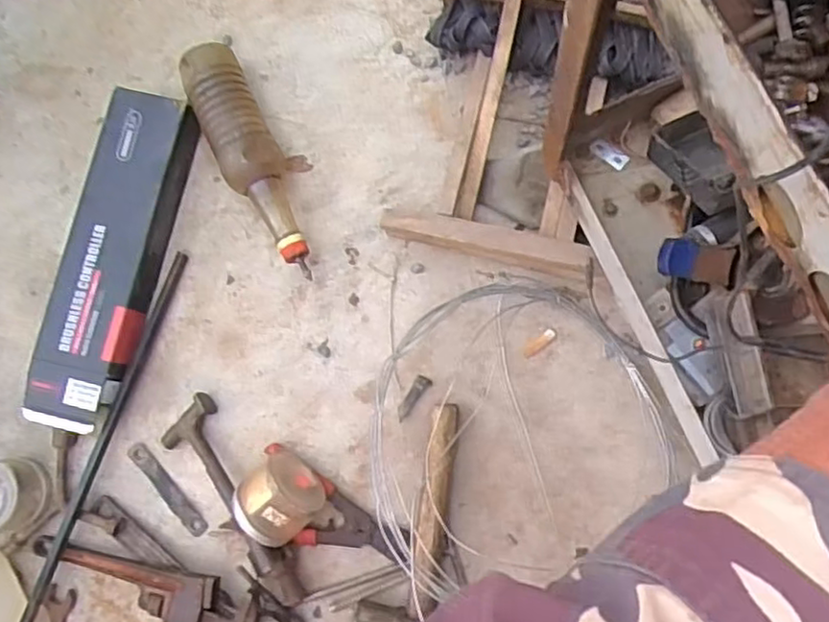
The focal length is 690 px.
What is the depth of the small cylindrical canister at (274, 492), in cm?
76.4
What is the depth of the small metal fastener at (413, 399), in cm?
81.6
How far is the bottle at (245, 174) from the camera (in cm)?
82.5
